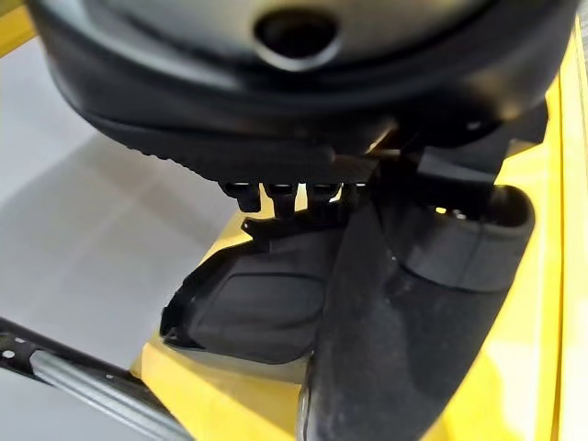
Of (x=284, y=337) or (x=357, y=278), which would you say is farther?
(x=284, y=337)

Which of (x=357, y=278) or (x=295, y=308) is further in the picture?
(x=295, y=308)

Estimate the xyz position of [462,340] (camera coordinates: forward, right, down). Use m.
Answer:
(0.072, 0.042, 0.026)

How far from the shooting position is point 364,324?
79 mm

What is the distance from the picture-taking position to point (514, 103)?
0.05 m

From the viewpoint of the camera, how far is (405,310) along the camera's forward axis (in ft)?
0.24

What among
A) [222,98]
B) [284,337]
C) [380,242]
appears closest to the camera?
[222,98]

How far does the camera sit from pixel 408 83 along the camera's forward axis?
0.158ft

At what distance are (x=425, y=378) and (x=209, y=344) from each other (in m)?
0.13

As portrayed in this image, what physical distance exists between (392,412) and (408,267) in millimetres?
46

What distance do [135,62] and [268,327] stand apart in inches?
5.15

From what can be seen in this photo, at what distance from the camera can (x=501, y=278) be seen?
6.8 cm

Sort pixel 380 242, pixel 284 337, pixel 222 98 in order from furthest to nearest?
pixel 284 337, pixel 380 242, pixel 222 98

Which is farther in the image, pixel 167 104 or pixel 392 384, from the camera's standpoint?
pixel 392 384

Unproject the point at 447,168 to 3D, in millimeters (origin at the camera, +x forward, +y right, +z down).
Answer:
(61, 32, -16)

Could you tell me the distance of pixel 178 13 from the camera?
0.04m

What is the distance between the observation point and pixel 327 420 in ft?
0.30

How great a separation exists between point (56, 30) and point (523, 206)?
99 mm

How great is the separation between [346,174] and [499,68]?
0.04 meters

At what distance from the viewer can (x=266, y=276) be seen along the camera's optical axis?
0.16 m

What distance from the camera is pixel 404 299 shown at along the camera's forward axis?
0.07 m

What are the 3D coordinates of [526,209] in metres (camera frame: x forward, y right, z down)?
(0.067, 0.055, -0.007)

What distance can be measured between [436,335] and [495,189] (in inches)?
1.56
